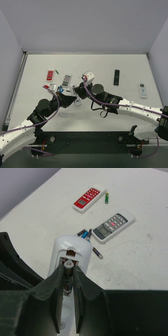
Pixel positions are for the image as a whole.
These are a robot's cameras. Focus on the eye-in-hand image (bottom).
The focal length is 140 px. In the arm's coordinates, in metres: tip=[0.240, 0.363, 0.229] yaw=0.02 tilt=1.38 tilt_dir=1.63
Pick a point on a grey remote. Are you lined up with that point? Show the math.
Grey remote: pixel (113, 225)
Going straight down, the gripper lands at: (68, 268)
Error right in the picture ~ 0.085 m
Error up in the picture ~ 0.207 m
Picture right, in the arm's axes = (cos(yaw), sin(yaw)) = (cos(0.02), sin(0.02)) = (1.000, 0.020)
Picture up, in the arm's axes = (-sin(yaw), cos(yaw)) = (-0.020, 1.000)
Move = error right * picture right + error up * picture up = 0.085 * (1.000, 0.020) + 0.207 * (-0.020, 1.000) = (0.081, 0.209) m
Target = tip + move = (0.240, 0.363) + (0.081, 0.209) = (0.321, 0.572) m
Length of the move = sqrt(0.081**2 + 0.209**2) = 0.224 m
Lined up (within 0.02 m)? 0.224 >= 0.02, so no
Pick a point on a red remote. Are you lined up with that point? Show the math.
Red remote: pixel (89, 199)
Going straight down, the gripper lands at: (68, 268)
Error right in the picture ~ 0.022 m
Error up in the picture ~ 0.332 m
Picture right, in the arm's axes = (cos(yaw), sin(yaw)) = (cos(0.02), sin(0.02)) = (1.000, 0.020)
Picture up, in the arm's axes = (-sin(yaw), cos(yaw)) = (-0.020, 1.000)
Move = error right * picture right + error up * picture up = 0.022 * (1.000, 0.020) + 0.332 * (-0.020, 1.000) = (0.015, 0.332) m
Target = tip + move = (0.240, 0.363) + (0.015, 0.332) = (0.255, 0.695) m
Length of the move = sqrt(0.015**2 + 0.332**2) = 0.332 m
Lined up (within 0.02 m)? 0.332 >= 0.02, so no
